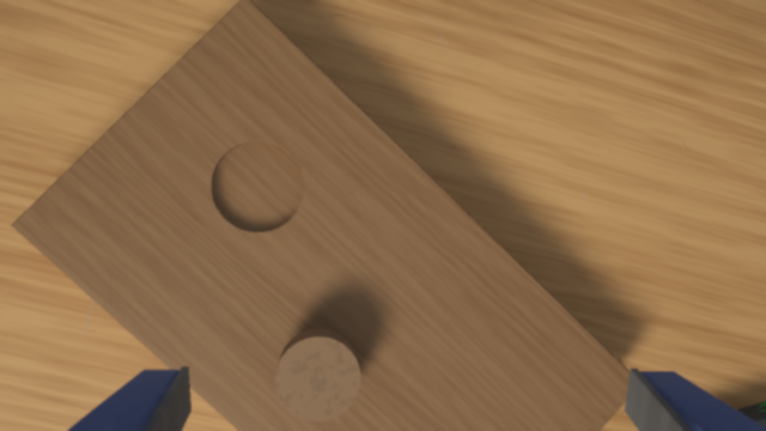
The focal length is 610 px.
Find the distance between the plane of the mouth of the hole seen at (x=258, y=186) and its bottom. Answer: 3 mm
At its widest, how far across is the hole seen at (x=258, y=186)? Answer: 29 mm
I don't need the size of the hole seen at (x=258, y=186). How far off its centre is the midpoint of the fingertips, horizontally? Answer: 56 mm
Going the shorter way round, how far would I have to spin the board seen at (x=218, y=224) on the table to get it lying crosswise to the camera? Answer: 44 degrees
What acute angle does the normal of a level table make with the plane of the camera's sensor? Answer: 84 degrees
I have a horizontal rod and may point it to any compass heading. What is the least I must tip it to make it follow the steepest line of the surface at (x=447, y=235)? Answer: 0 degrees
